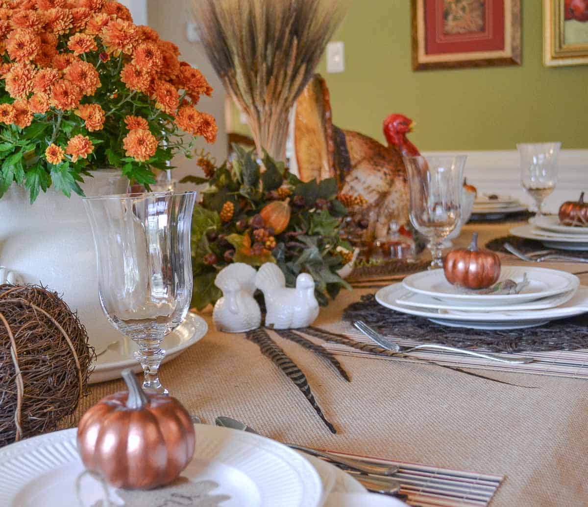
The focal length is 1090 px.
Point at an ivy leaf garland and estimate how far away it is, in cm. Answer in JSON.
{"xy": [256, 237], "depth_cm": 131.0}
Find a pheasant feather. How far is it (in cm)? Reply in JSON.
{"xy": [286, 368], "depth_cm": 104.8}
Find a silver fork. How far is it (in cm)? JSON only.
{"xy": [431, 346], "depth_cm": 110.6}
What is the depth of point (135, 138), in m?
1.018
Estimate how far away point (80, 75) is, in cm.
97.9
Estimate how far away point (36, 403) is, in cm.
86.5
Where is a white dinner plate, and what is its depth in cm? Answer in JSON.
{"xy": [443, 305], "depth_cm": 117.0}
